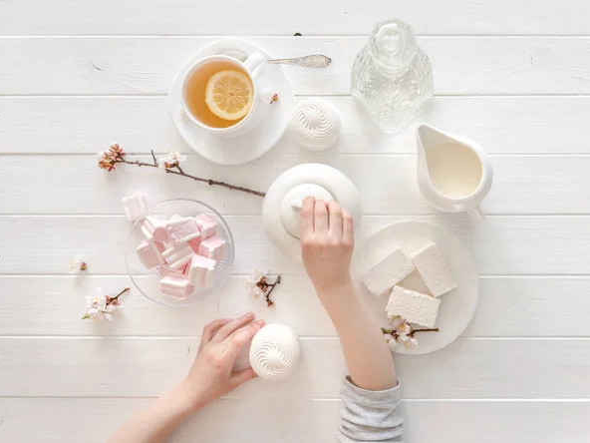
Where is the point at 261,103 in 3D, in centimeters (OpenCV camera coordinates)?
(-5, -19, 85)

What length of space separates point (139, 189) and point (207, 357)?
1.05 ft

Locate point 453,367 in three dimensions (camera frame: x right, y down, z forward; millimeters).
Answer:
(275, 253, 914)

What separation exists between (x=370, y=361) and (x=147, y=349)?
40cm

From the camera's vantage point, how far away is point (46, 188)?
0.95m

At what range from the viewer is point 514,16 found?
91 cm

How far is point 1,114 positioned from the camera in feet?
3.15

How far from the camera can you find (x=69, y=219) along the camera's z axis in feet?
3.13

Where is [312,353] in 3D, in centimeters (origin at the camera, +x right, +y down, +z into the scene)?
(3, 23, 92)

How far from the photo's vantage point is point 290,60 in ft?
2.95

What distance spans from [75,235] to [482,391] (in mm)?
770

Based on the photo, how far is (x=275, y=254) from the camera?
3.03 ft

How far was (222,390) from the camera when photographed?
2.95 feet

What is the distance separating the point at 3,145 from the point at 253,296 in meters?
0.53

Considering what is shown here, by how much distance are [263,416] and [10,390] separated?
47 centimetres

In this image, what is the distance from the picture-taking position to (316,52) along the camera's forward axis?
0.92 metres

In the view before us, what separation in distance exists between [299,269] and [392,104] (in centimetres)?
32

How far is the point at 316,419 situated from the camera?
36.4 inches
